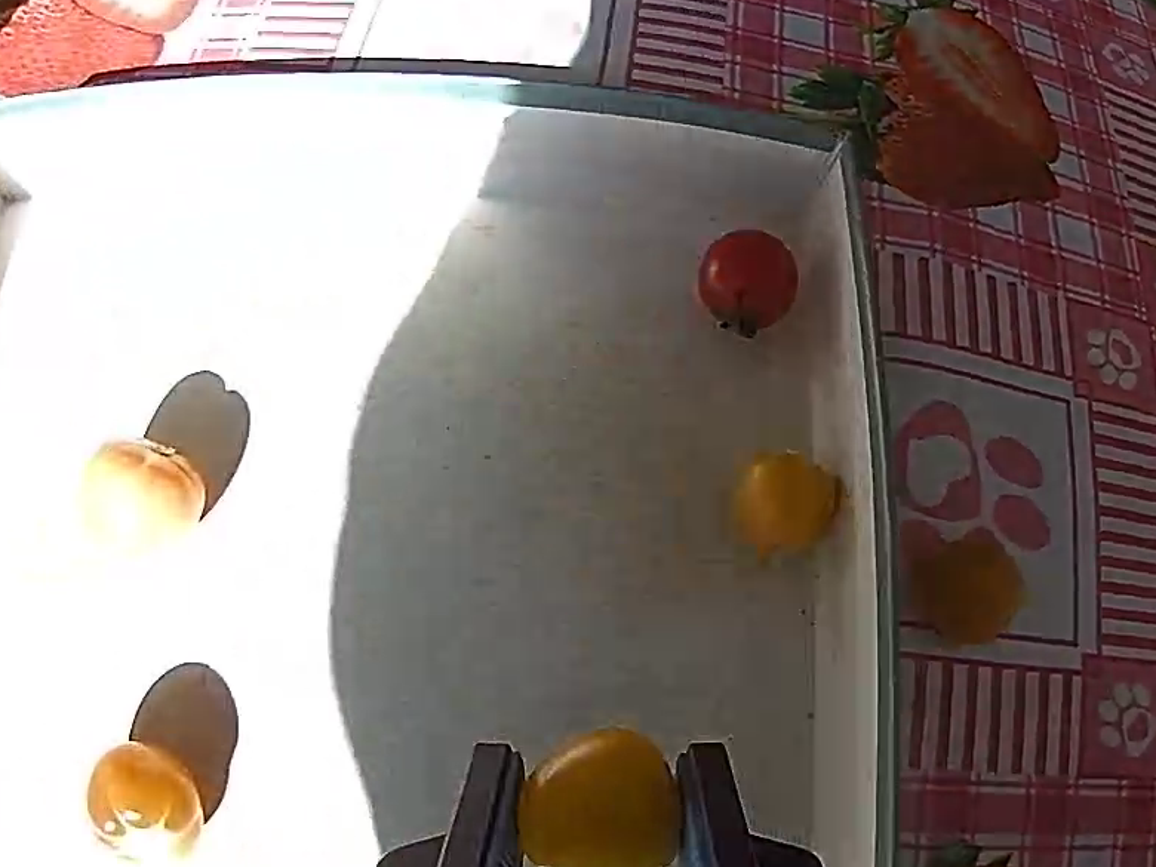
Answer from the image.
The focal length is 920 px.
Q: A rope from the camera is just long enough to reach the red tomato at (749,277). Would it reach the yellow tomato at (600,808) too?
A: Yes.
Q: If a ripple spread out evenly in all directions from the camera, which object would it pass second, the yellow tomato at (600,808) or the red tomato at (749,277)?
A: The red tomato.
